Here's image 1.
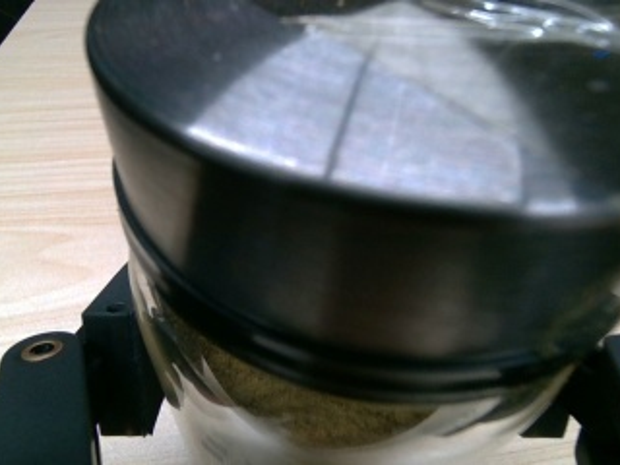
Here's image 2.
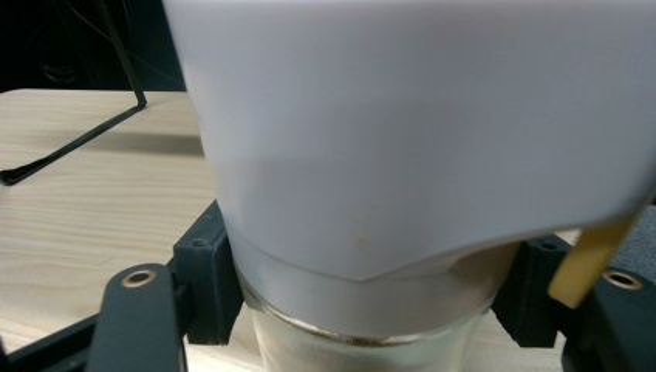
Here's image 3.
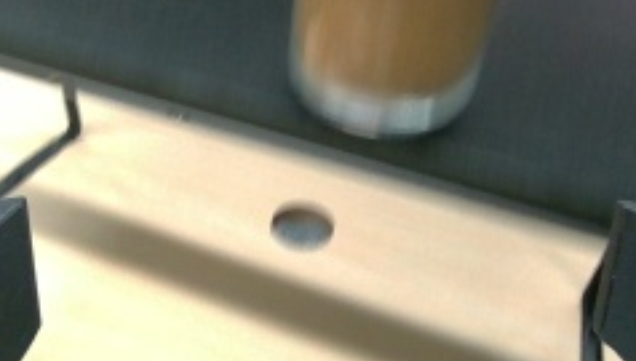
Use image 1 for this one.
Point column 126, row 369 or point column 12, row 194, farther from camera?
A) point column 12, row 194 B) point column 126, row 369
A
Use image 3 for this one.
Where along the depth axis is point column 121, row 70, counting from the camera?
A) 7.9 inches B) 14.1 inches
A
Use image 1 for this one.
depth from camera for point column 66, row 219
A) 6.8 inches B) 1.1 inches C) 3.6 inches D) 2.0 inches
A
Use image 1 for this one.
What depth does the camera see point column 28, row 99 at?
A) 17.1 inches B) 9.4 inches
B
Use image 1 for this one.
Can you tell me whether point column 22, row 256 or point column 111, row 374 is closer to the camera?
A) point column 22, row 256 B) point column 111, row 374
B
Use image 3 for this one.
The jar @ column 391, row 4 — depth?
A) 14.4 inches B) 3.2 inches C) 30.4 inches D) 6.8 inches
D
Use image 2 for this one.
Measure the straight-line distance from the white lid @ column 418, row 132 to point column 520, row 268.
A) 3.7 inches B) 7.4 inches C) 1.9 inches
C
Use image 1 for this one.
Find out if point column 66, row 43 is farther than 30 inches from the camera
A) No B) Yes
A
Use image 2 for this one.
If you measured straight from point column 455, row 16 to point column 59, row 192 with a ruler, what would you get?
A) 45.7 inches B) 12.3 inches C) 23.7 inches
B
